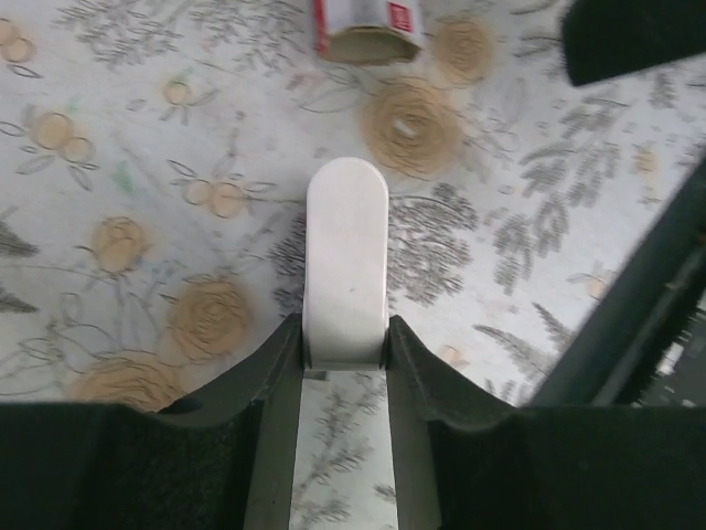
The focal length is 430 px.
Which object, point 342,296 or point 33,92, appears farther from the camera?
point 33,92

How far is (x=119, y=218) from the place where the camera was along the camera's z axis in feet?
0.480

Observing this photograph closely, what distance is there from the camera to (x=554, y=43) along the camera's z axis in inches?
7.38

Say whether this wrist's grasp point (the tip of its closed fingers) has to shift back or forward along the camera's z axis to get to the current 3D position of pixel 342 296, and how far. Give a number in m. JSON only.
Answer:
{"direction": "back", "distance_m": 0.033}

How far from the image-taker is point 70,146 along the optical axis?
14.5cm

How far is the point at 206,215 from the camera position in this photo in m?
0.152

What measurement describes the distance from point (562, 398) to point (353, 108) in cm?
14.7

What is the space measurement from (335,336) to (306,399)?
41 millimetres

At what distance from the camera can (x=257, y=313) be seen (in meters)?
0.153

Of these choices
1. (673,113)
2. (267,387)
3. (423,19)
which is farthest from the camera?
(673,113)

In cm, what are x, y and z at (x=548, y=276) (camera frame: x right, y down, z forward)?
(8.1, 0.2, 17.8)

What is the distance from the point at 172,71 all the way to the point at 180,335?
0.094m

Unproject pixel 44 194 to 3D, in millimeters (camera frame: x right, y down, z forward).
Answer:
(-104, -25, 142)

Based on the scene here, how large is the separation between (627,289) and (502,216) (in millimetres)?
68

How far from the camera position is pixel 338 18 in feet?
0.488

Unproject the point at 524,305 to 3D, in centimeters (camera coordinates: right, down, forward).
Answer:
(6.9, 1.4, 17.5)

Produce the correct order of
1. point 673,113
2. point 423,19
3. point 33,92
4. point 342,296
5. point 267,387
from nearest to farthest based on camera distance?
1. point 267,387
2. point 342,296
3. point 33,92
4. point 423,19
5. point 673,113

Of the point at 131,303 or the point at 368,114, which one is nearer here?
the point at 131,303

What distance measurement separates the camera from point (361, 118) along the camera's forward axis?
167mm

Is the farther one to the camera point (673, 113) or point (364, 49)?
point (673, 113)

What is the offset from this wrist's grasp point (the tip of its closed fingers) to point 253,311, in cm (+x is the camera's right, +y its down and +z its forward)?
(-3.3, -0.4, 0.4)

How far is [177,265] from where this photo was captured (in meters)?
0.149

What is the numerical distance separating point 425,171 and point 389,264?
0.131ft

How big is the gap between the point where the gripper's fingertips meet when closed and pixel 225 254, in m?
0.049

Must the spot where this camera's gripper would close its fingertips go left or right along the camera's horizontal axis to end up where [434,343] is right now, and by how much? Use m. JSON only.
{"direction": "right", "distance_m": 0.034}

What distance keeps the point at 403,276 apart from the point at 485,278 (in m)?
0.035

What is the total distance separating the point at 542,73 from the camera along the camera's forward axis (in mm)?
185
